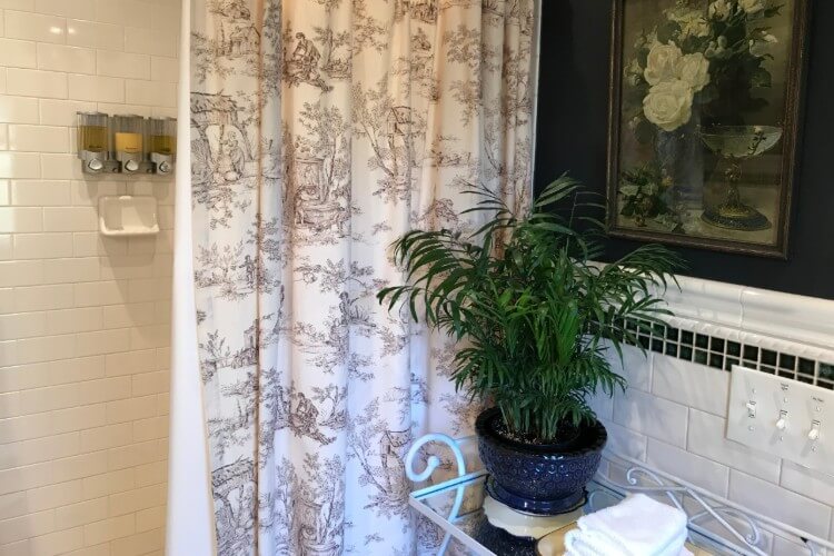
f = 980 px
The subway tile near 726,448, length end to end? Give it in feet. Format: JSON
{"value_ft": 0.6}
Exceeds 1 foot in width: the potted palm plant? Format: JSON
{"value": true}
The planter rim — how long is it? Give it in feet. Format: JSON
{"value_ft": 0.7}
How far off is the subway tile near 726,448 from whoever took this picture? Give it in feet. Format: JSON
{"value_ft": 5.2}
